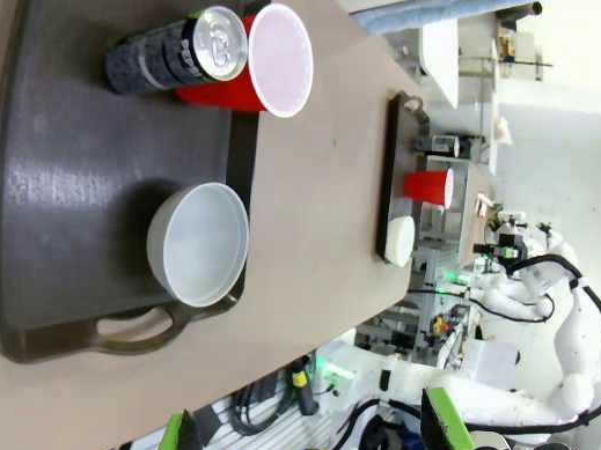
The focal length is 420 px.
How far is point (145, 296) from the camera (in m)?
0.379
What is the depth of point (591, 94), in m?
3.223
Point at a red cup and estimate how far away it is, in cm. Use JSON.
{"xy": [430, 187], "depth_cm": 96.5}
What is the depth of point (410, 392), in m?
0.996
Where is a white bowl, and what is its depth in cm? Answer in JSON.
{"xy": [198, 229], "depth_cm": 40.9}
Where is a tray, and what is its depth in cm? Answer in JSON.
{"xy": [90, 159], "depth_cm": 30.6}
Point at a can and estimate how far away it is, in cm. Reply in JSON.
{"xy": [202, 49], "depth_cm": 24.3}
